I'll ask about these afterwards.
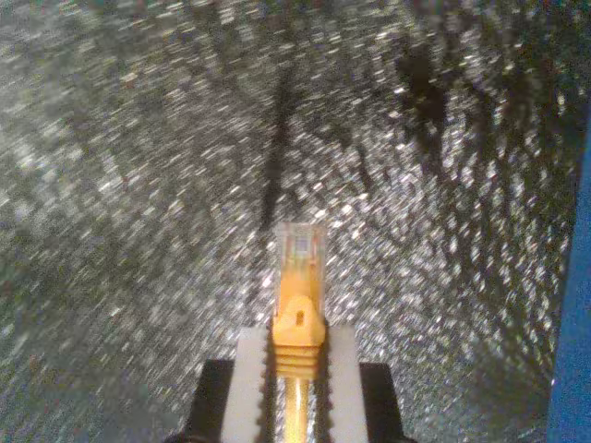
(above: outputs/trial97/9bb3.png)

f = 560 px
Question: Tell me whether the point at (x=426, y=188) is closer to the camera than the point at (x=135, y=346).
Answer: Yep.

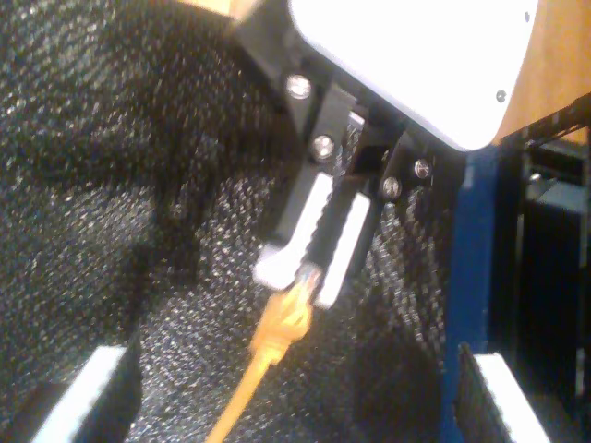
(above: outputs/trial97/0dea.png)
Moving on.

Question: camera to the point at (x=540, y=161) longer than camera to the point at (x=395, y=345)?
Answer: Yep.

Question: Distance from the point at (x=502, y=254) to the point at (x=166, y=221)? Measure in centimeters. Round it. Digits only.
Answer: 36

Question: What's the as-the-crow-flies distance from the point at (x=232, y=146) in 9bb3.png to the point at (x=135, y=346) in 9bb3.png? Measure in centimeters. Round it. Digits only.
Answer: 12

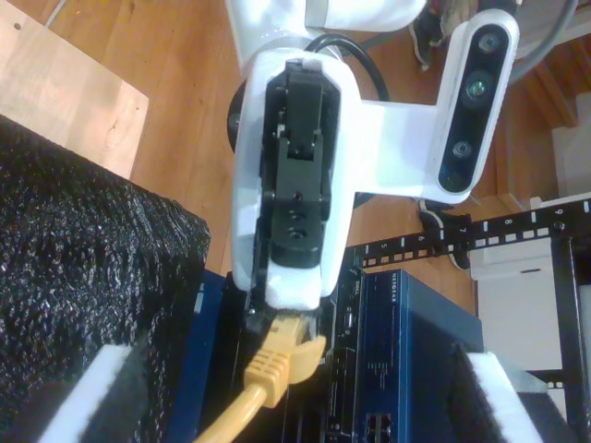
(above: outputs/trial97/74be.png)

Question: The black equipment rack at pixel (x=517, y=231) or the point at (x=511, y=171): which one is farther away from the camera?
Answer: point at (x=511, y=171)

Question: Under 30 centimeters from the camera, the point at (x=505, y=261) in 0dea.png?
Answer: Nope.

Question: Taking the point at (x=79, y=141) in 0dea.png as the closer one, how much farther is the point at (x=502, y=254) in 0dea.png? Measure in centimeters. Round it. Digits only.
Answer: 16

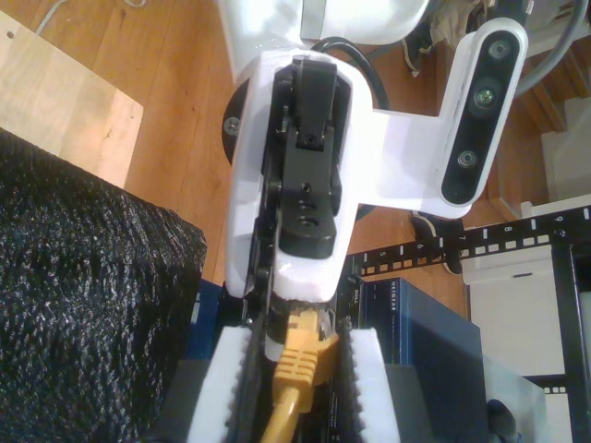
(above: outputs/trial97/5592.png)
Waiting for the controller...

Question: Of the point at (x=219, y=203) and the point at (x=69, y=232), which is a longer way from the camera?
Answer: point at (x=219, y=203)

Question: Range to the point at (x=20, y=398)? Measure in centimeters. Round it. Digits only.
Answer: 47

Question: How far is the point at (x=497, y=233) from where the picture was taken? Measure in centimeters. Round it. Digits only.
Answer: 56

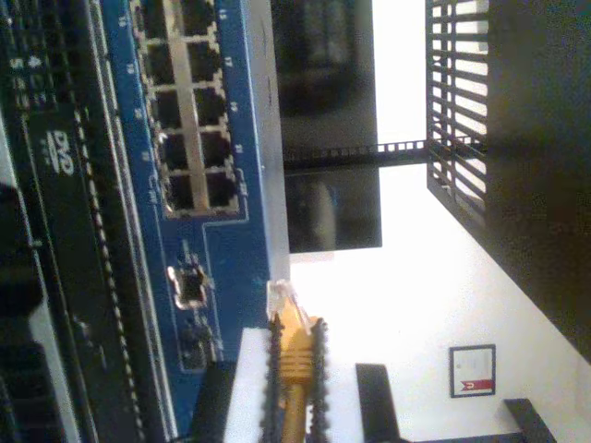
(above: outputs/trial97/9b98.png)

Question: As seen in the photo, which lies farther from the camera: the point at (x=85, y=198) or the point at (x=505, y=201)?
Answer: point at (x=505, y=201)

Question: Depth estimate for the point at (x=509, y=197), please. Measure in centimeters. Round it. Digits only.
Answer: 39

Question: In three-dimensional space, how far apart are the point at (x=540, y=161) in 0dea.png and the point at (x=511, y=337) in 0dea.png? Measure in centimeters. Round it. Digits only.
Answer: 20

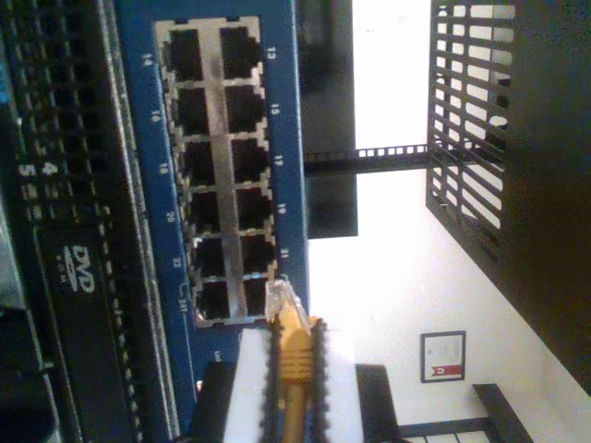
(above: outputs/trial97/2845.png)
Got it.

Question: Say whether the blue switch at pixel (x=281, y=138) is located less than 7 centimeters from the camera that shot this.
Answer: Nope.

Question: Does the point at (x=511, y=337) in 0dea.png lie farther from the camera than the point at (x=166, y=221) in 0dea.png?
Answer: Yep.

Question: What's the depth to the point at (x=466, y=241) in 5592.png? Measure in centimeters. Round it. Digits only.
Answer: 58

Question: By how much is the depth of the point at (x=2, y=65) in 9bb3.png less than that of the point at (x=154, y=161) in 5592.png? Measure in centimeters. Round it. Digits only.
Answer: 168

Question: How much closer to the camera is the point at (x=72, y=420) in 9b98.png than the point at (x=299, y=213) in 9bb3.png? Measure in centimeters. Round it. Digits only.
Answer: 4

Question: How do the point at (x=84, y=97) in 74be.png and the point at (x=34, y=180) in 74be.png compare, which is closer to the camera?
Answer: point at (x=34, y=180) in 74be.png

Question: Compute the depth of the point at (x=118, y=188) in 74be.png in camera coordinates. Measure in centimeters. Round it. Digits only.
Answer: 58

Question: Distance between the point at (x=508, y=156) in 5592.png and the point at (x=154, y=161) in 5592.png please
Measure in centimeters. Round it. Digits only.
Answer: 295

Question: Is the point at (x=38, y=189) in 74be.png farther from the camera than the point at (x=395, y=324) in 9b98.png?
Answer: Nope.

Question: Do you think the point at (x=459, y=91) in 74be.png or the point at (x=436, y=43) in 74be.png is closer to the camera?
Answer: point at (x=459, y=91) in 74be.png

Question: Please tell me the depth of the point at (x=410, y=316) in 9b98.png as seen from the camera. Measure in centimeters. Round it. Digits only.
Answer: 402

